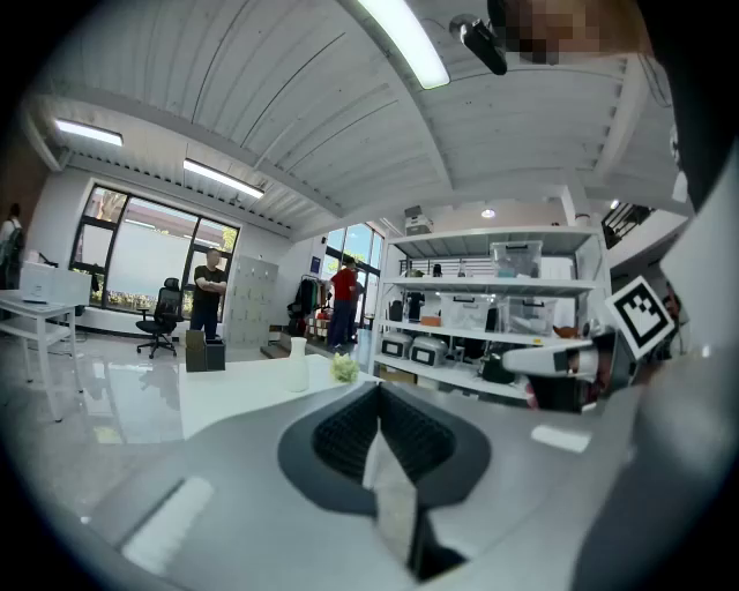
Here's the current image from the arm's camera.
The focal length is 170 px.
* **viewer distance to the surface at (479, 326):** 49.0 inches.
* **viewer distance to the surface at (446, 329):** 51.7 inches.
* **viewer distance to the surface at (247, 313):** 118.5 inches.
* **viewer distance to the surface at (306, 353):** 115.1 inches.
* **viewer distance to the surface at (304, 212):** 126.3 inches.
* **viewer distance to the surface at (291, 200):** 107.7 inches.
